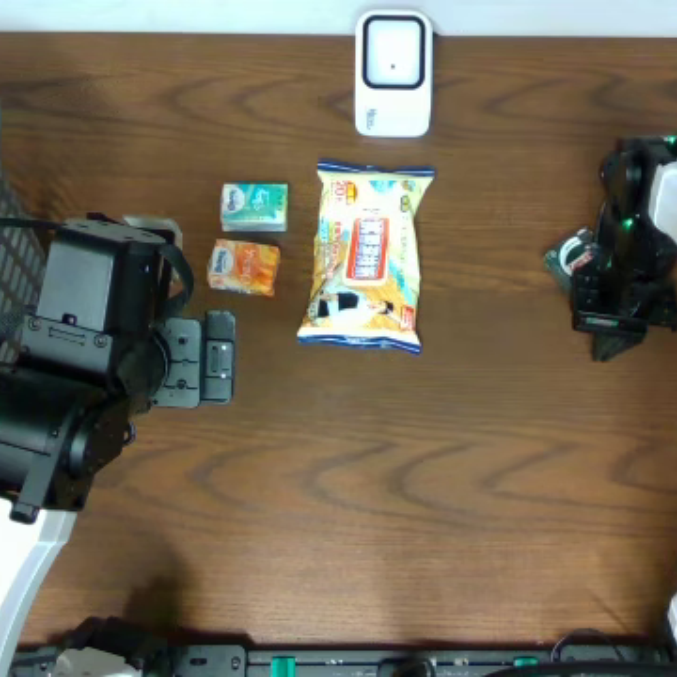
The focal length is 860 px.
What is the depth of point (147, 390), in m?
0.541
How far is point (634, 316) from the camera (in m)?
0.832
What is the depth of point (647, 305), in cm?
82.3
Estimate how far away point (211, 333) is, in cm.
61.7
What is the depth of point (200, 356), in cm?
59.3
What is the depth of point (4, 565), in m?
0.402
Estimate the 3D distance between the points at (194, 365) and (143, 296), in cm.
11.4
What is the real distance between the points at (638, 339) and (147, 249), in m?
0.539
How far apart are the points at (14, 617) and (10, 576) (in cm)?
3.3
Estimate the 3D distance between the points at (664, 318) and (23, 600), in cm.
63.4
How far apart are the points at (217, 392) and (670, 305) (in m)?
0.473
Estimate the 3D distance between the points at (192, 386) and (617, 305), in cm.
43.5
